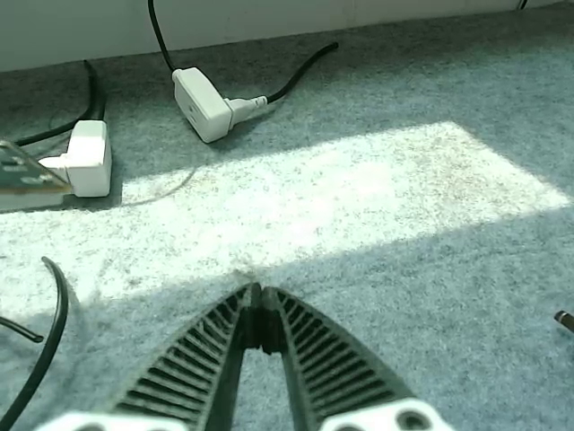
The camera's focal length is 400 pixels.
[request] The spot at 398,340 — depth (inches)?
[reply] 7.8 inches
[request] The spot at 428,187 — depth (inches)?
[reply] 10.6 inches
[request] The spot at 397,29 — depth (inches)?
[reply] 17.0 inches
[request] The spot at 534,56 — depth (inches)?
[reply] 15.4 inches
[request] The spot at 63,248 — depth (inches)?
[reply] 9.4 inches
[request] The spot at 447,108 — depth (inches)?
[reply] 13.1 inches
